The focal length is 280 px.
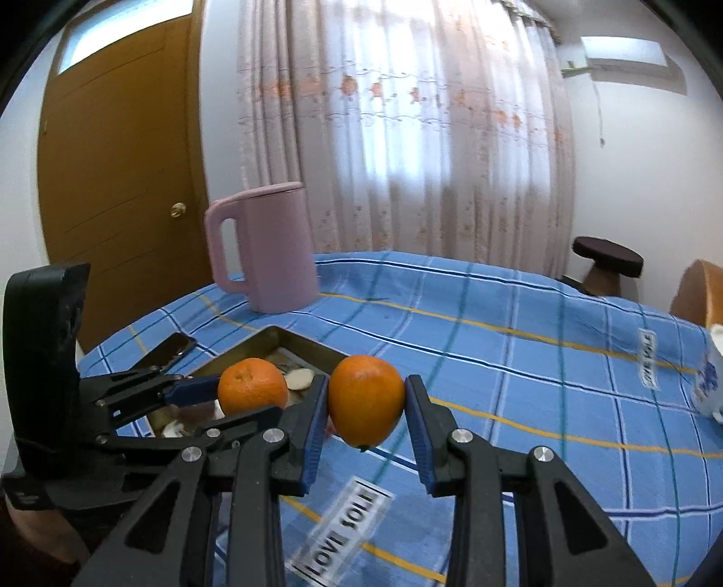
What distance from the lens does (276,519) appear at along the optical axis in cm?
5.1

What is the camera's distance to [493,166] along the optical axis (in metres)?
1.298

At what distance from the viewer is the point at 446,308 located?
408 mm

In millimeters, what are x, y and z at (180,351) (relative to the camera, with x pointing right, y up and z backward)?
(-285, -62, -359)

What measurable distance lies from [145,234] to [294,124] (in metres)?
0.716

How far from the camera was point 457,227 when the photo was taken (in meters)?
1.343

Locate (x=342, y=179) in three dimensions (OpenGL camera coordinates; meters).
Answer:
(-0.091, 0.537, -1.042)

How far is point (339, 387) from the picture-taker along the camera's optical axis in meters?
0.108

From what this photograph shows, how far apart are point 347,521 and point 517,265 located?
1960 mm

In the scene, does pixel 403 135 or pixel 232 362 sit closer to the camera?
pixel 232 362

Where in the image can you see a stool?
(608, 264)

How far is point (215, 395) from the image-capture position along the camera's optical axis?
167 millimetres

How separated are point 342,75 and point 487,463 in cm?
126.6

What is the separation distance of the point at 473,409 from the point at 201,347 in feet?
1.273

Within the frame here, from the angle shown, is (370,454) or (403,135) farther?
(403,135)

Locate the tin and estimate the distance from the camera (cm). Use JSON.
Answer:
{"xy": [289, 340], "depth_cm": 33.1}

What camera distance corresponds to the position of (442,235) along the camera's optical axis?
139.2 cm

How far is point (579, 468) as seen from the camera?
0.159 meters

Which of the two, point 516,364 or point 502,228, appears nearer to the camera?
point 516,364
